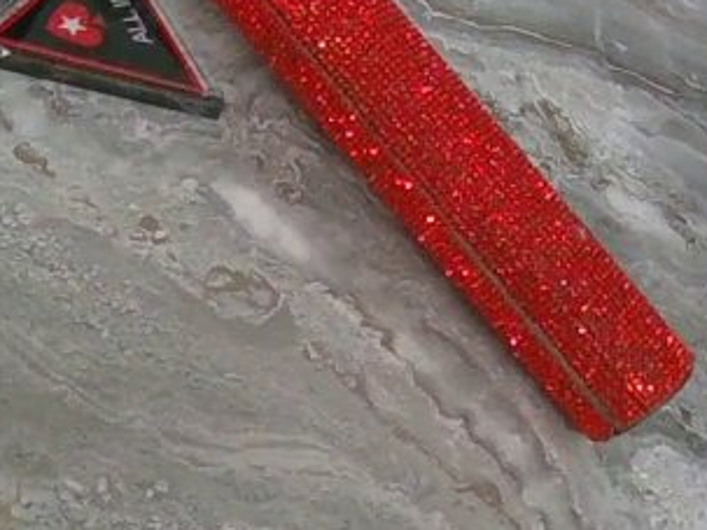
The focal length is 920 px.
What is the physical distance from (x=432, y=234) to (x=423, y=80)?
4.3 cm

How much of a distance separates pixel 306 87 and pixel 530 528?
0.457ft

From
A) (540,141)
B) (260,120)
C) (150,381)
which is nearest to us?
(150,381)

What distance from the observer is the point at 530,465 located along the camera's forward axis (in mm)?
262

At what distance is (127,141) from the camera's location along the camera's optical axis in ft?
0.83

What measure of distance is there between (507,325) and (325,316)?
52mm

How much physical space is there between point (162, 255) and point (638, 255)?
0.18m

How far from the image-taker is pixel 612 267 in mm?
261

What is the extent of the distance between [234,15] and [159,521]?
146mm

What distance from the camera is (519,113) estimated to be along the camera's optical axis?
0.34 m

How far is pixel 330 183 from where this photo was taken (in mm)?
280

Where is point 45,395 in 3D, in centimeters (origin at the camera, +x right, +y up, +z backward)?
(-7.1, -3.0, -20.7)

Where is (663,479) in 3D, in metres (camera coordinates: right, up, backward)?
(0.097, -0.067, -0.283)

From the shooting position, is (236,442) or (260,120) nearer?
(236,442)

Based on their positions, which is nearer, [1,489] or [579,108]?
[1,489]

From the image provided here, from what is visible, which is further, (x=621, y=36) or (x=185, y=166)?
(x=621, y=36)

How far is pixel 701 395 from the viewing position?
0.31 metres

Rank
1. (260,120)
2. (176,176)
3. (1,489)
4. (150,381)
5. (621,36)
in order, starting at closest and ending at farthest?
(1,489), (150,381), (176,176), (260,120), (621,36)

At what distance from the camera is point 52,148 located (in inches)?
9.47

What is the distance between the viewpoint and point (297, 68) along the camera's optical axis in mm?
264

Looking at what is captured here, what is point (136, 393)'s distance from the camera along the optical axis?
0.22 meters

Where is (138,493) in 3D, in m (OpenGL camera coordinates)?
(-0.049, -0.052, -0.205)

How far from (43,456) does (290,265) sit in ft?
0.29
